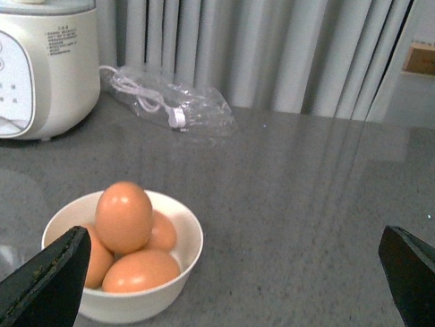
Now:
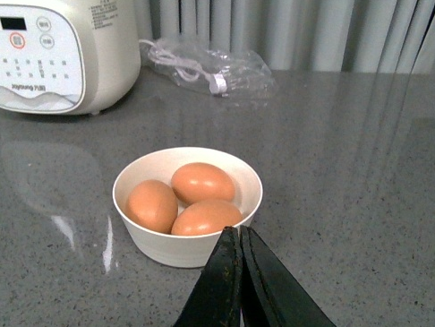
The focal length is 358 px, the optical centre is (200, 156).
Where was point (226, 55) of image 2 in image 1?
[187, 91]
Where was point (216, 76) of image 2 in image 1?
[175, 110]
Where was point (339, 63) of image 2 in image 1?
[299, 105]
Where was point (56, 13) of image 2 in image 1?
[9, 36]
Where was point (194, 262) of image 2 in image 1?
[125, 318]
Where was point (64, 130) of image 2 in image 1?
[9, 155]
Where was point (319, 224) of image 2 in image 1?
[260, 277]
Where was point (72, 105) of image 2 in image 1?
[19, 130]
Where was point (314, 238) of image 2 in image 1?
[254, 293]
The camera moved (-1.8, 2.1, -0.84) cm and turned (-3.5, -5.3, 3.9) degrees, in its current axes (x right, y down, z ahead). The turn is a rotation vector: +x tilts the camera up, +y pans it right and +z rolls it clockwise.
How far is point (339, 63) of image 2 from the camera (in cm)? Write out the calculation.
Match in image 1: (299, 105)
Lens distortion: small
Without the rotation = (299, 105) rotated by (3.5, 5.3, -3.9) degrees = (332, 72)
Parallax in y = 72 − 63 = 9 px, too small to triangulate
Depth ≈ 68.6 cm
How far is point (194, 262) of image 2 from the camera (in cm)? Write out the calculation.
Match in image 1: (125, 318)
Lens distortion: small
Without the rotation = (125, 318) rotated by (3.5, 5.3, -3.9) degrees = (170, 294)
Parallax in y = 294 − 262 = 32 px
Pixels from centre = 294 − 156 = 138 px
Depth = (focal length × move down − pixels from centre × move ahead) / parallax = (358 × 2.1 − 138 × (-0.84)) / 32 = (751.8 − (-115.92)) / 32 = 867.72 / 32 = 27.1 cm
